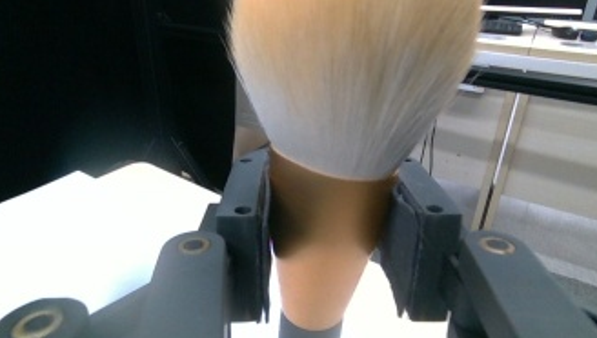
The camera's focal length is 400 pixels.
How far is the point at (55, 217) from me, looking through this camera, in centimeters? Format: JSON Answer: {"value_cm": 47.3}
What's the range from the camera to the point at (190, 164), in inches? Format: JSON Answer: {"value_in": 60.5}
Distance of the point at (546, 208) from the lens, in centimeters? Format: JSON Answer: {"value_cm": 141.0}
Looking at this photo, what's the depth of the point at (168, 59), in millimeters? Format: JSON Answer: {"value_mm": 1394}
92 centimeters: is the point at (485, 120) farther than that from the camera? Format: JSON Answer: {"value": true}
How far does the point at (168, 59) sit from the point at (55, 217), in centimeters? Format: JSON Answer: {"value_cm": 104.2}
